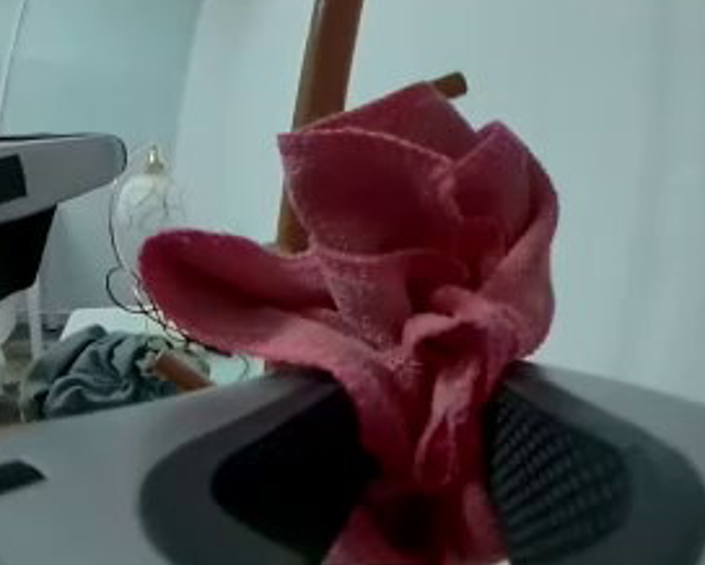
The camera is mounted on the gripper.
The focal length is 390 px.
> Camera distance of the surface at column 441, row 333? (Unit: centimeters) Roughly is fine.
Approx. 10 centimetres.
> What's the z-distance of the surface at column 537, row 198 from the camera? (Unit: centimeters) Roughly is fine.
Approx. 10 centimetres.
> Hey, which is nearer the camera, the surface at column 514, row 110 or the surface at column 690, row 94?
The surface at column 690, row 94.
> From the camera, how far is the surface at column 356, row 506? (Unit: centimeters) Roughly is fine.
Approx. 12 centimetres.
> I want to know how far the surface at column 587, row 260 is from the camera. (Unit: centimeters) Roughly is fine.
Approx. 40 centimetres.
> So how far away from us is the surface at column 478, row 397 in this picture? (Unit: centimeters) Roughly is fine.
Approx. 10 centimetres.
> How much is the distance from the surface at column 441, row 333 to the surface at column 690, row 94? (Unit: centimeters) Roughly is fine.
Approx. 39 centimetres.
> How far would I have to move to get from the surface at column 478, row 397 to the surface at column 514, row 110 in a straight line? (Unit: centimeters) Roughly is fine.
Approx. 47 centimetres.
